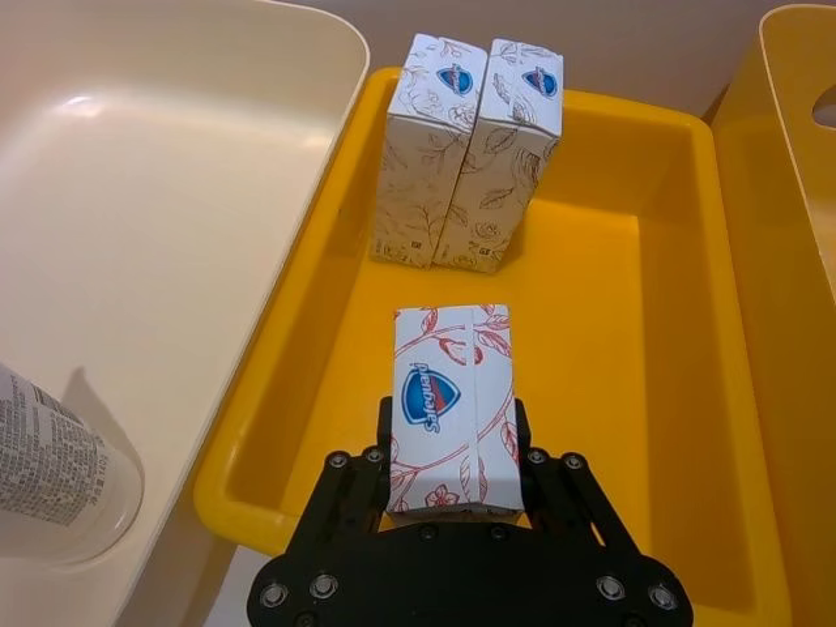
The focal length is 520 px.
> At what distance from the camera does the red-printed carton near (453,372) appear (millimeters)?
Its depth is about 147 millimeters.
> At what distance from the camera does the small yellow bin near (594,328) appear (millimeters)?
Its depth is about 276 millimeters.
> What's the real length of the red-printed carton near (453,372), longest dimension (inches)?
Around 2.3 inches long.
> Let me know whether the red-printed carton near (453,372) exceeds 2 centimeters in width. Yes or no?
yes
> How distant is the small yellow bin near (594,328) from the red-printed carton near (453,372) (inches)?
Estimated: 6.1 inches.
